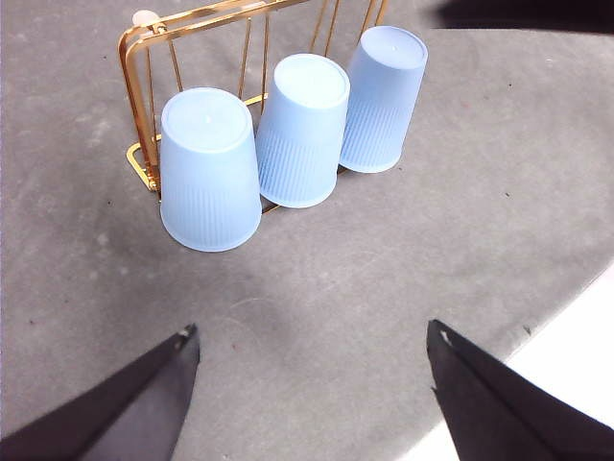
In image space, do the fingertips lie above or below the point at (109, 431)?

Above.

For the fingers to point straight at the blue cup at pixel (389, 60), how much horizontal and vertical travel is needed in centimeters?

Right: 5.7 cm and up: 7.7 cm.

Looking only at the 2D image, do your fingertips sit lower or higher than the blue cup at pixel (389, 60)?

Lower.

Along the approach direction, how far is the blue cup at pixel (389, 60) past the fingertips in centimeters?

26.0 cm.

